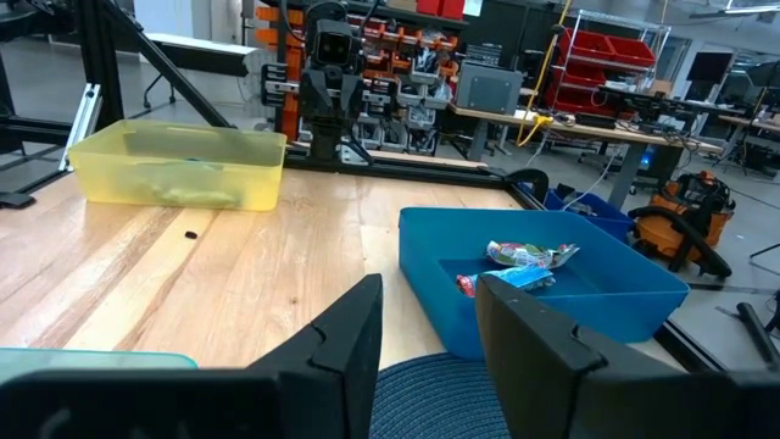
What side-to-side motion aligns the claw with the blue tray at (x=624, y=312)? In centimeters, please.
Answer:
Estimate: 20 cm to the right.
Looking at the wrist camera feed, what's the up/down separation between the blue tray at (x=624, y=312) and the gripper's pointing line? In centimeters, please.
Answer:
Shift 15 cm down to line up.
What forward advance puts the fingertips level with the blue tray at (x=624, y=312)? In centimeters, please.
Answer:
That'd be 21 cm.
